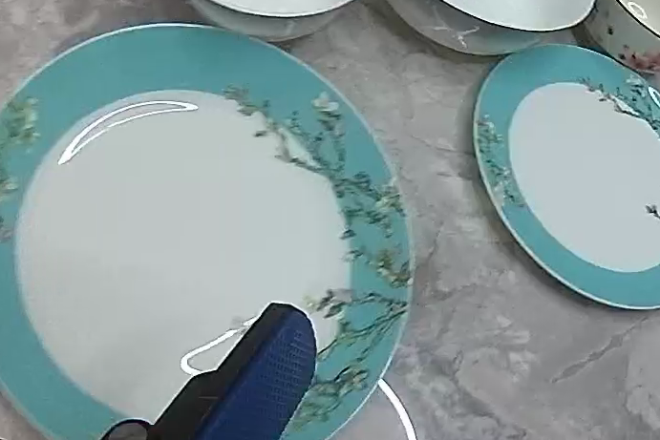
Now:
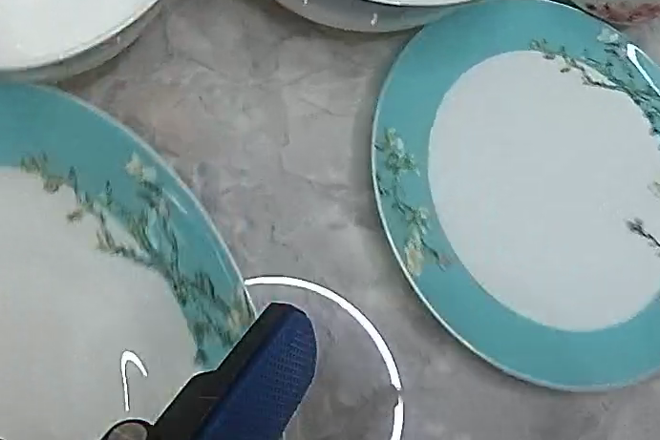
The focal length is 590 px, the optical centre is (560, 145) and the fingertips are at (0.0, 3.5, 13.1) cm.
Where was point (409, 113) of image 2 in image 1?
[497, 108]
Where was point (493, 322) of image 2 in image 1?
[552, 251]
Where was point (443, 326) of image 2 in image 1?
[519, 246]
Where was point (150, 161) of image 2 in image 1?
[335, 98]
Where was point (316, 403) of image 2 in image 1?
[420, 285]
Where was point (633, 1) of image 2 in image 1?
[653, 51]
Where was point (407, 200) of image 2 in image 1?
[495, 161]
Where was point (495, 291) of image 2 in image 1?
[553, 231]
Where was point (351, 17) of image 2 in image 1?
[468, 36]
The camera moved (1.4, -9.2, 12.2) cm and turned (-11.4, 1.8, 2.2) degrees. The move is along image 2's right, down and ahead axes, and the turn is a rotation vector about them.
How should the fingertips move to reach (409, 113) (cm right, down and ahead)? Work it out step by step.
In image 1: (497, 108)
Lens distortion: small
With the camera's turn undone = (497, 108) rotated by (11.4, -1.8, -2.2) degrees = (472, -10)
Parallax in y = -10 − 113 = -123 px
Pixels from centre = -10 − 145 = -155 px
Depth = (focal length × move down − pixels from centre × move ahead) ÷ parallax = (590 × (-9.2) − (-155) × 12.2) ÷ (-123) = (-5428 − (-1891)) ÷ (-123) = -3537 ÷ (-123) = 28.8 cm
Right of the camera ≈ -7.6 cm
Down from the camera ≈ -1.6 cm
Offset = (right, down, depth) − fingertips = (-7.6, -1.6, 28.8) − (0.0, 3.5, 13.1) = (-7.6, -5.1, 15.7) cm
Would closing now pinch that exact spot? no
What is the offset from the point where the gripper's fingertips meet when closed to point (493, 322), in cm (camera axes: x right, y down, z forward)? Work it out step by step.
In image 1: (552, 251)
Lens distortion: small
With the camera's turn undone = (552, 251) rotated by (11.4, -1.8, -2.2) degrees = (535, 133)
Parallax in y = 133 − 322 = -189 px
Pixels from centre = 133 − 145 = -12 px
Depth = (focal length × move down − pixels from centre × move ahead) ÷ parallax = (590 × (-9.2) − (-12) × 12.2) ÷ (-189) = (-5428 − (-146.4)) ÷ (-189) = -5281.6 ÷ (-189) = 27.9 cm
Right of the camera ≈ -3.3 cm
Down from the camera ≈ 8.7 cm
Offset = (right, down, depth) − fingertips = (-3.3, 8.7, 27.9) − (0.0, 3.5, 13.1) = (-3.3, 5.2, 14.8) cm
Would closing now pinch that exact spot? no
